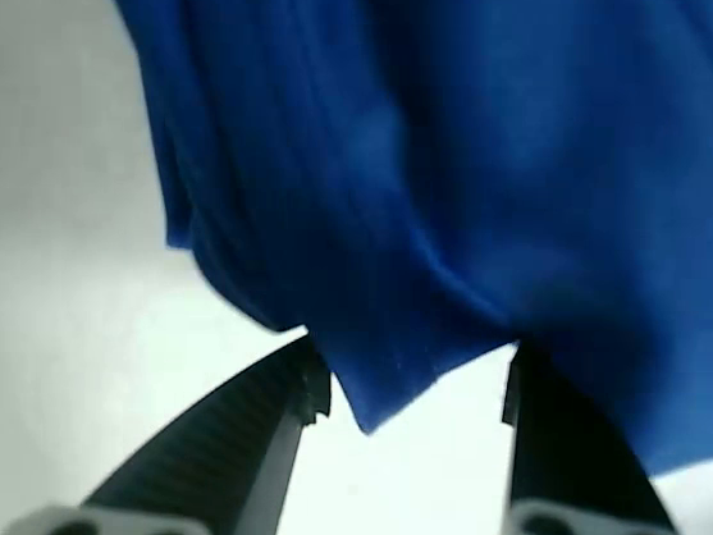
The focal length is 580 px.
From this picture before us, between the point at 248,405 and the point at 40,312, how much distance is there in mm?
72

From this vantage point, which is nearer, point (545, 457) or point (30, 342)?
point (545, 457)

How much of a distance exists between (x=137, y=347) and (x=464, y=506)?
103mm

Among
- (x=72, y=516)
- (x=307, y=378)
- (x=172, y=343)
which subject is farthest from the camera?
(x=172, y=343)

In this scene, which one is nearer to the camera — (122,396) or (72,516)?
(72,516)

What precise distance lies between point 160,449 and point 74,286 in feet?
0.222

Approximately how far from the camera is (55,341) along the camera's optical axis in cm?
15.0

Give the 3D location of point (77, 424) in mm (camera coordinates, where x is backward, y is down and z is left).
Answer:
(-160, 43, 77)

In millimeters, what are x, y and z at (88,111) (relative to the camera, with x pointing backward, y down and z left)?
(-127, -34, 58)

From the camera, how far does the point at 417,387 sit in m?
0.129

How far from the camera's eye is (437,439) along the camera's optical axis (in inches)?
6.32

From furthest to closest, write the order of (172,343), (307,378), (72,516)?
(172,343), (307,378), (72,516)

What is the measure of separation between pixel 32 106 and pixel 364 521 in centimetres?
14.1

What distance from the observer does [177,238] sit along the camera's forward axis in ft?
0.450

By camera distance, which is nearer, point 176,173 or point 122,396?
point 176,173

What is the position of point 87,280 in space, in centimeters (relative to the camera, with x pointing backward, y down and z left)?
(-14.3, 0.3, 6.6)

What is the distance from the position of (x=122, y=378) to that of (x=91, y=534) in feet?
0.288

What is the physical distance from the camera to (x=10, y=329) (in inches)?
5.86

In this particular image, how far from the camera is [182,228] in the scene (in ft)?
0.446

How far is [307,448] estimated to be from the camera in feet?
0.534

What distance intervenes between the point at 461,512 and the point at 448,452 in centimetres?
2.3

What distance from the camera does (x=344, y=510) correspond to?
172 millimetres

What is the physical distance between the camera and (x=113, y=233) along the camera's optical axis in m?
0.138
